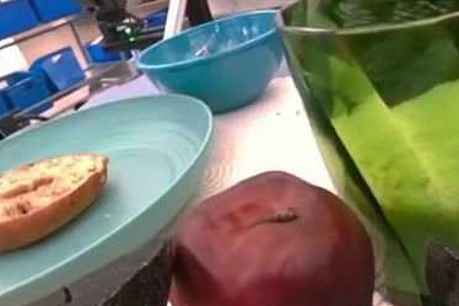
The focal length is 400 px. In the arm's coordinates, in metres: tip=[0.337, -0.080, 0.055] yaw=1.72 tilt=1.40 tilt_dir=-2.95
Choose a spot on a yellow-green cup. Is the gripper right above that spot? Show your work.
Yellow-green cup: pixel (441, 122)
Spot straight below the gripper: (297, 252)
Gap right in the image ~ 0.043 m
Gap up in the image ~ 0.010 m
Image right, in the arm's axes = (cos(yaw), sin(yaw)) = (cos(1.72), sin(1.72)) = (-0.149, 0.989)
Image up, in the arm's axes = (-sin(yaw), cos(yaw)) = (-0.989, -0.149)
Move = gap right * image right + gap up * image up = 0.043 * (-0.149, 0.989) + 0.010 * (-0.989, -0.149) = (-0.016, 0.041) m
Target = tip + move = (0.337, -0.080) + (-0.016, 0.041) = (0.321, -0.039) m
Length of the move = sqrt((-0.016)**2 + 0.041**2) = 0.044 m
Lined up (within 0.02 m)? 0.044 >= 0.02, so no
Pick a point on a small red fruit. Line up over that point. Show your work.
Small red fruit: pixel (275, 285)
Spot straight below the gripper: (297, 252)
Gap right in the image ~ -0.005 m
Gap up in the image ~ -0.014 m
Image right, in the arm's axes = (cos(yaw), sin(yaw)) = (cos(1.72), sin(1.72)) = (-0.149, 0.989)
Image up, in the arm's axes = (-sin(yaw), cos(yaw)) = (-0.989, -0.149)
Move = gap right * image right + gap up * image up = -0.005 * (-0.149, 0.989) + (-0.014) * (-0.989, -0.149) = (0.015, -0.003) m
Target = tip + move = (0.337, -0.080) + (0.015, -0.003) = (0.352, -0.083) m
Length of the move = sqrt(0.015**2 + (-0.003)**2) = 0.015 m
Already lined up (within 0.02 m)? 0.015 < 0.02, so yes
